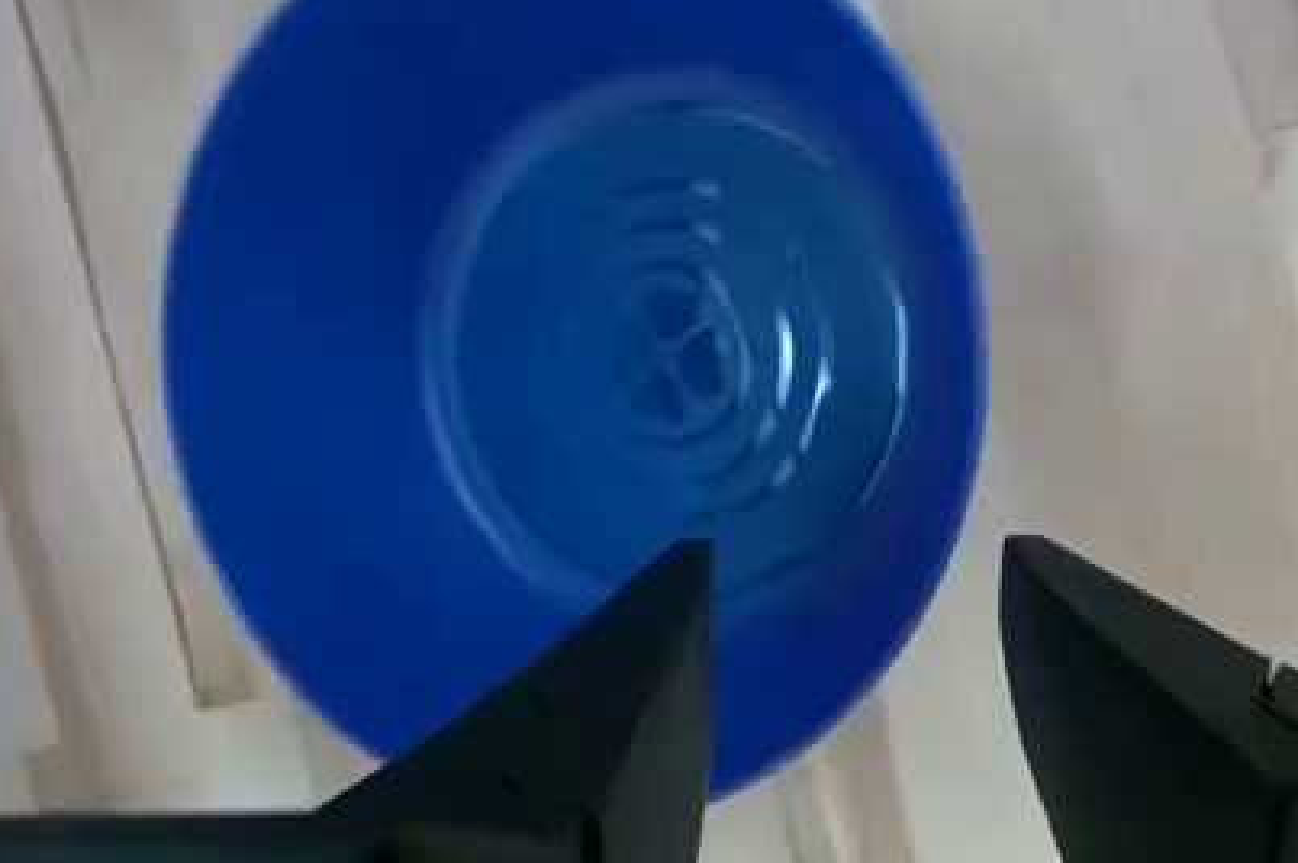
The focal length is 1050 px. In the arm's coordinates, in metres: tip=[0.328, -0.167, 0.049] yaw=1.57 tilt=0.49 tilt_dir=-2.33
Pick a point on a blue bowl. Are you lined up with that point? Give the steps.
Blue bowl: pixel (574, 330)
Where the gripper would land: (928, 570)
Offset right in the image ≈ -0.071 m
Offset up in the image ≈ 0.032 m
Image right, in the arm's axes = (cos(yaw), sin(yaw)) = (cos(1.57), sin(1.57)) = (0.001, 1.000)
Image up, in the arm's axes = (-sin(yaw), cos(yaw)) = (-1.000, 0.001)
Move = offset right × image right + offset up × image up = -0.071 × (0.001, 1.000) + 0.032 × (-1.000, 0.001) = (-0.032, -0.071) m
New position = tip + move = (0.328, -0.167) + (-0.032, -0.071) = (0.296, -0.238) m
Length of the move = √((-0.032)² + (-0.071)²) = 0.078 m
Lined up (within 0.02 m)? 0.078 ≥ 0.02, so no
